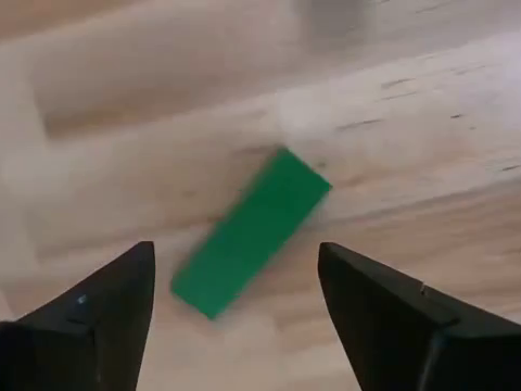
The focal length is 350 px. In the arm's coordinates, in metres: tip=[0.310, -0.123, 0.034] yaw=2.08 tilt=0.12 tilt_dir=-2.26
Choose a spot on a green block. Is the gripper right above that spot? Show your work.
Green block: pixel (286, 193)
Going straight down, the gripper lands at: (243, 217)
Gap right in the picture: about 0.017 m
Gap up in the picture: about 0.010 m
Picture right, in the arm's axes = (cos(yaw), sin(yaw)) = (cos(2.08), sin(2.08)) = (-0.487, 0.873)
Picture up, in the arm's axes = (-sin(yaw), cos(yaw)) = (-0.873, -0.487)
Move = gap right * picture right + gap up * picture up = 0.017 * (-0.487, 0.873) + 0.010 * (-0.873, -0.487) = (-0.017, 0.010) m
Target = tip + move = (0.310, -0.123) + (-0.017, 0.010) = (0.293, -0.113) m
Length of the move = sqrt((-0.017)^2 + 0.010^2) = 0.01972 m
Lined up (within 0.02 m)? 0.01972 < 0.02, so yes
